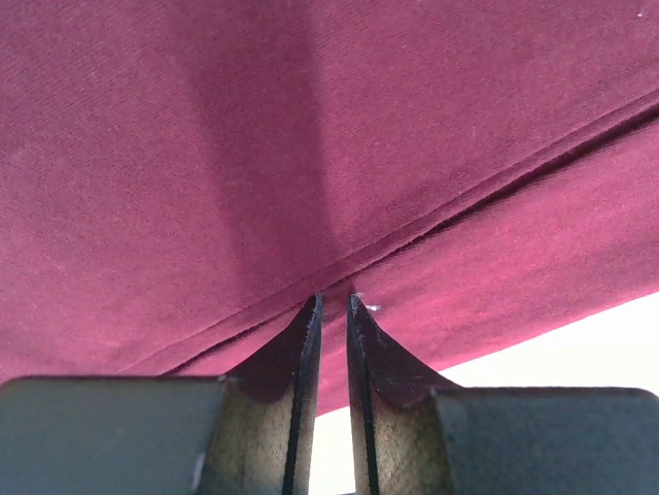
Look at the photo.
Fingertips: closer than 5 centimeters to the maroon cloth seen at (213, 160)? Nope
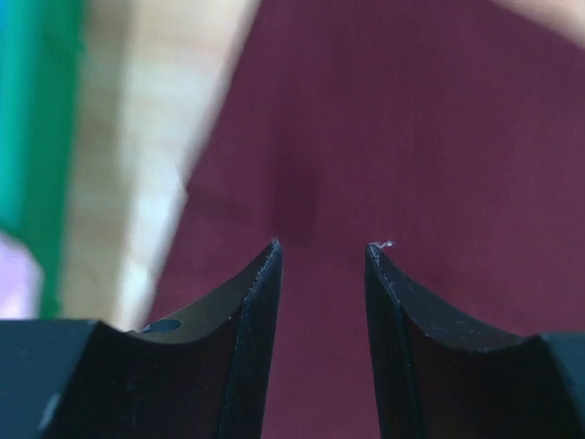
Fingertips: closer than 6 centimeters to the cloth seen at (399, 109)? Nope
